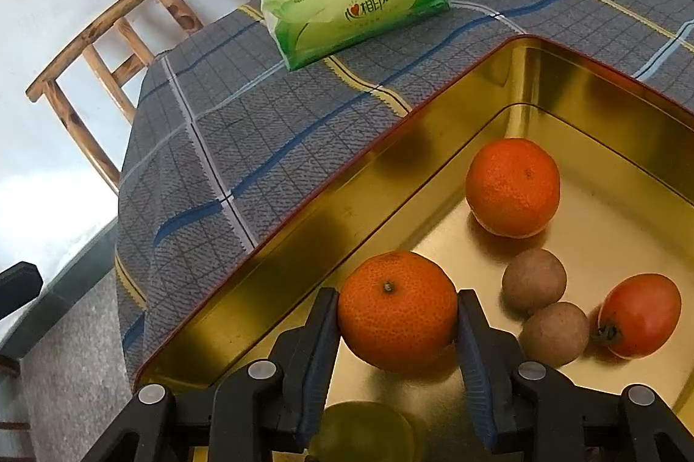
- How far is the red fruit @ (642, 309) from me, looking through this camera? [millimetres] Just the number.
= 105
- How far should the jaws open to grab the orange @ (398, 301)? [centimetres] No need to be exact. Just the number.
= 4
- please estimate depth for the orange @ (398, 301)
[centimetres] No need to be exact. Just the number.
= 10
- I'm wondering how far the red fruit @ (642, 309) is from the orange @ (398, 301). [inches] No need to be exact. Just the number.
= 3
